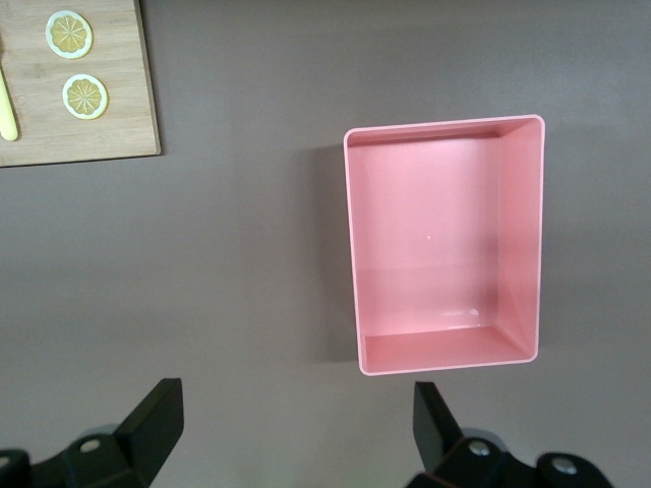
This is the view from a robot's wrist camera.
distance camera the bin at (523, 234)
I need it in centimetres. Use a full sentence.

The bin at (523, 234) lies at roughly 52.4 centimetres from the camera.

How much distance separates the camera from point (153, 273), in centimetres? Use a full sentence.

In this image, the depth of point (153, 273) is roughly 59.9 centimetres.

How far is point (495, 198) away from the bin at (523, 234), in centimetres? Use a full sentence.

The actual distance between point (495, 198) and the bin at (523, 234) is close to 7.8 centimetres.

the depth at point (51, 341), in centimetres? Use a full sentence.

Point (51, 341) has a depth from the camera of 61.8 centimetres.

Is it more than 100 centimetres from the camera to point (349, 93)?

no

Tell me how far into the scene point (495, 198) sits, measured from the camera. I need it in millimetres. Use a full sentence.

The range from the camera to point (495, 198) is 578 millimetres.

